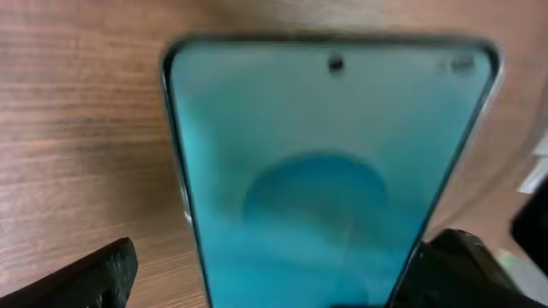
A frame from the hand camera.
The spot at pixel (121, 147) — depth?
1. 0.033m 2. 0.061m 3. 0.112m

3. 0.112m

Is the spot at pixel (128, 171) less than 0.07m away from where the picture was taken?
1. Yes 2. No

2. No

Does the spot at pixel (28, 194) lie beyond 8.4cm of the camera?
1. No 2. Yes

2. Yes

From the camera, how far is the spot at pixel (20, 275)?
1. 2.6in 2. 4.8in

2. 4.8in

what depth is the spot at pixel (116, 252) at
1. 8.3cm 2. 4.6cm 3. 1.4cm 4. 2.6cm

1. 8.3cm

